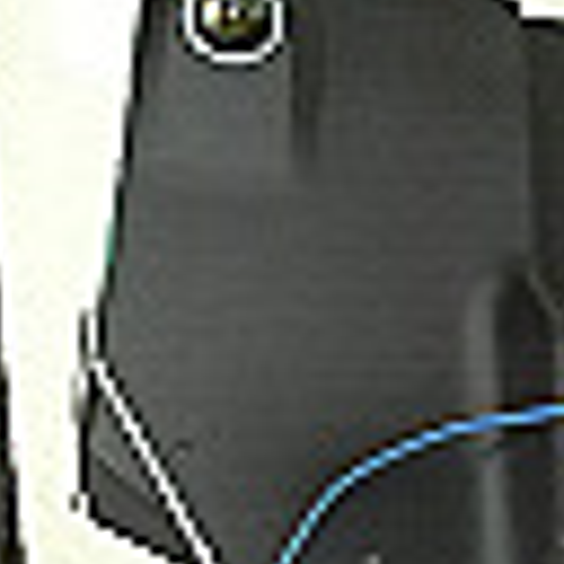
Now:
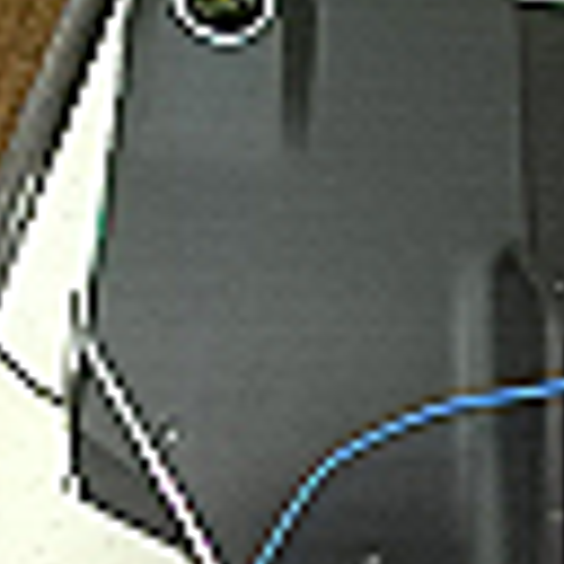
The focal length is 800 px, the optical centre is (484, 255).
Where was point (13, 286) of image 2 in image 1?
[26, 541]
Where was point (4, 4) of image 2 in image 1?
out of view
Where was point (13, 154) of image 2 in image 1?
out of view
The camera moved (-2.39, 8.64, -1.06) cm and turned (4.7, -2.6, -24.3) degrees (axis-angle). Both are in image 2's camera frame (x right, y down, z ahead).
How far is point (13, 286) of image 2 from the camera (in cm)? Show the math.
Same point in image 1: (26, 541)
Lens distortion: small
With the camera's turn undone = (26, 541) rotated by (-4.7, 2.6, 24.3) degrees = (-27, 398)
Shift in y = 398 - 286 = 112 px
Pixels from centre = 398 - 255 = 143 px
Depth = (focal length · move down - pixels from centre · move ahead) / shift = (800 · 8.64 - 143 · (-1.06)) / 112 = (6912 - (-151.58)) / 112 = 7063.58 / 112 = 63.1 cm
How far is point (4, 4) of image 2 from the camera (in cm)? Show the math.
Same point in image 1: out of view, so can't triangulate
Depth ≈ 66.8 cm
